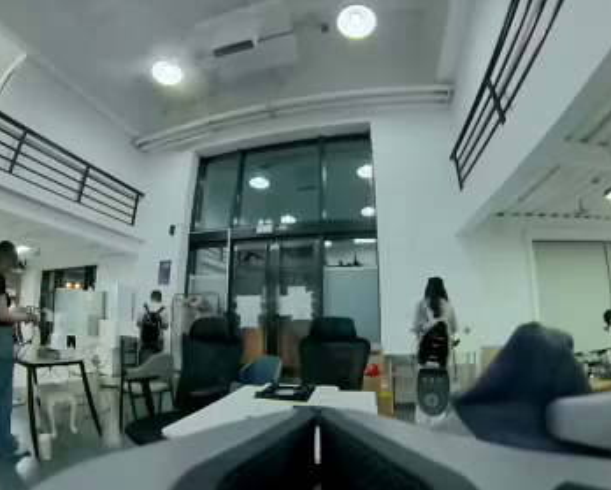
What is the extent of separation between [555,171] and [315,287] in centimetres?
361.8

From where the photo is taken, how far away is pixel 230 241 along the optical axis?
15.586ft

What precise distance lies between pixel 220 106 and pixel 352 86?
255.5 cm

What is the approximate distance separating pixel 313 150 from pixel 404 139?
5.612 feet

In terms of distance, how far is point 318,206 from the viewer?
15.256ft

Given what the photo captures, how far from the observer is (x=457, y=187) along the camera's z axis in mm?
3899

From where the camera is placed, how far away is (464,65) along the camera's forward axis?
10.786 ft

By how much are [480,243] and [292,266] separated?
3.026 meters

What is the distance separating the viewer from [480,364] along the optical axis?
285.5 centimetres

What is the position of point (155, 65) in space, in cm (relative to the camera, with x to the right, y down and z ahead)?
(-238.7, -292.0, 361.4)

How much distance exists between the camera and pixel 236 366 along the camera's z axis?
63.78 inches

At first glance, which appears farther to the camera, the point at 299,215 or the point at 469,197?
the point at 299,215

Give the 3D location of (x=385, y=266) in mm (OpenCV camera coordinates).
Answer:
(1201, 305, 3869)

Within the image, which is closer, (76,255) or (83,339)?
(83,339)

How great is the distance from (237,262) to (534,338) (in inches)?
187.68

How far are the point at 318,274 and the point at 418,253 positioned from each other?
1.614m

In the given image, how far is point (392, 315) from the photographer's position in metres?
3.638

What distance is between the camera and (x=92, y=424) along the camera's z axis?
1.949 metres

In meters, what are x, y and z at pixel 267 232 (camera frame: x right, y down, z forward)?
(-0.655, -0.218, 4.596)

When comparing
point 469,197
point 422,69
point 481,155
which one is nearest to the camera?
point 481,155

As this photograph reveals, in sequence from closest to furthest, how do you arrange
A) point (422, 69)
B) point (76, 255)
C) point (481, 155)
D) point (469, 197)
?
point (481, 155), point (469, 197), point (422, 69), point (76, 255)

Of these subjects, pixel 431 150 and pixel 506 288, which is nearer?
pixel 506 288

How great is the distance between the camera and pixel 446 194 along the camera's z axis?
390.9 centimetres
